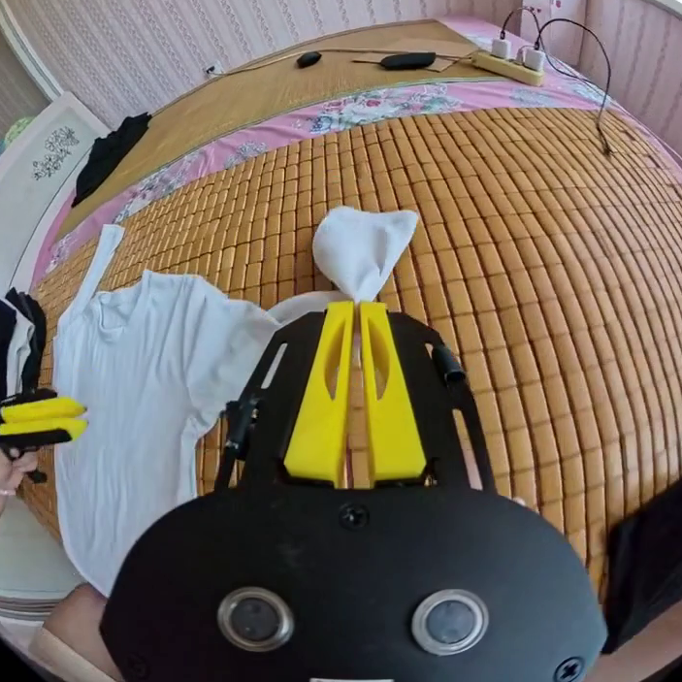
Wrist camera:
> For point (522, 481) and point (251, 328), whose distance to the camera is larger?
point (251, 328)
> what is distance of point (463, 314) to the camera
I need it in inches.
12.6 inches
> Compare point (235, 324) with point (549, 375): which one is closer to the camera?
point (549, 375)
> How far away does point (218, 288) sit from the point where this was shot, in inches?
17.4 inches
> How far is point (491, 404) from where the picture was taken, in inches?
11.1 inches
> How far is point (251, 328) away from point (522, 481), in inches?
15.6 inches
